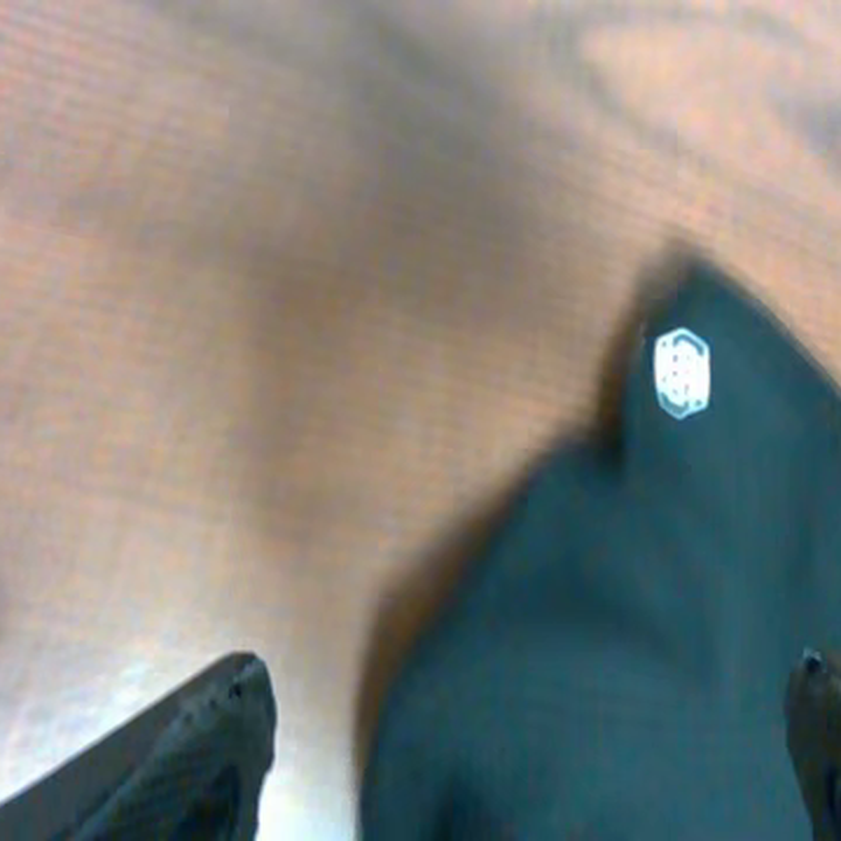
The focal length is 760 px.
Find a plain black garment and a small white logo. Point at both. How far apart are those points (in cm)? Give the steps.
Plain black garment: pixel (711, 545), depth: about 24.2 cm
Small white logo: pixel (680, 351), depth: about 24.8 cm
Offset in the image plane: about 6.3 cm
Depth offset = 24.8 - 24.2 = 0.6 cm
Total distance = sqrt(offset in the image plane^2 + depth offset^2) = sqrt(6.3^2 + 0.6^2) = 6.3 cm
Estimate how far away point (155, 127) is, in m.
0.213
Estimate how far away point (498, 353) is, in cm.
23.5
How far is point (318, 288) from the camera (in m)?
0.221
